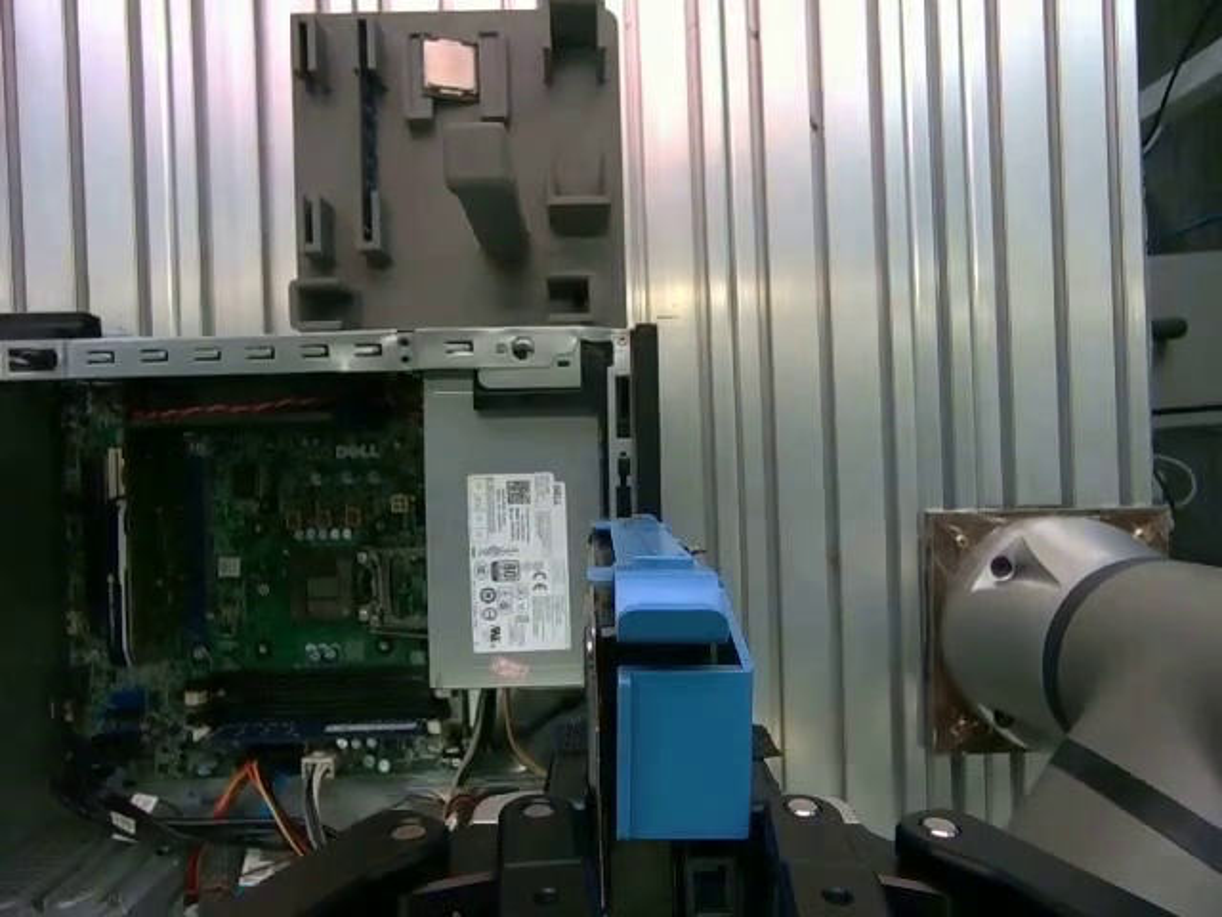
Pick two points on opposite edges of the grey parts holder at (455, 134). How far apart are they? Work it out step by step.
Actual size ~ 20.6 cm
Opposite edges: (296, 167), (621, 162)
Size in the image = sqrt((621 - 296)**2 + (167 - 162)**2) = 325 px
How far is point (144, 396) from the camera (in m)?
0.329
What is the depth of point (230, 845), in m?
0.420
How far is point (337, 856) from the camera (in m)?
0.100
